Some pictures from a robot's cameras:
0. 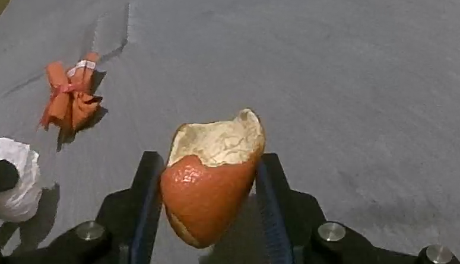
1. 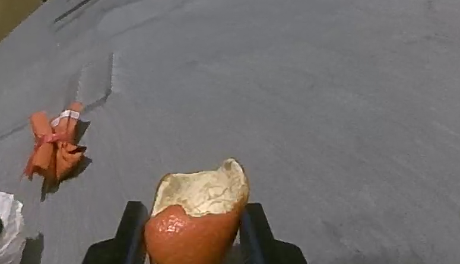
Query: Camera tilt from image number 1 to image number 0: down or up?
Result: down
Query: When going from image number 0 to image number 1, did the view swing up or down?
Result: up
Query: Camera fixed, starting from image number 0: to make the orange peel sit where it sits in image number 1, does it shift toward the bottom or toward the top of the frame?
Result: toward the bottom
